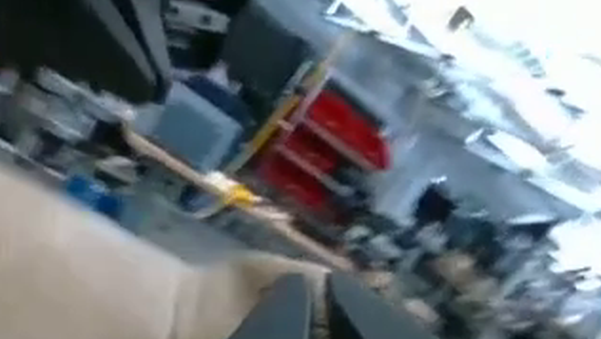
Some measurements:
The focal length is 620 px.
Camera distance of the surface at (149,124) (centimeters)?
216.5
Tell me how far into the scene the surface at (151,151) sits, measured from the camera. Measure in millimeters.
2134
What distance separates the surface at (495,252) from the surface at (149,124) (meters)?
3.293
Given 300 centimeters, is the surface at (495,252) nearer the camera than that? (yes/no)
no
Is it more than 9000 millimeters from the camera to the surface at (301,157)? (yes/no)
no
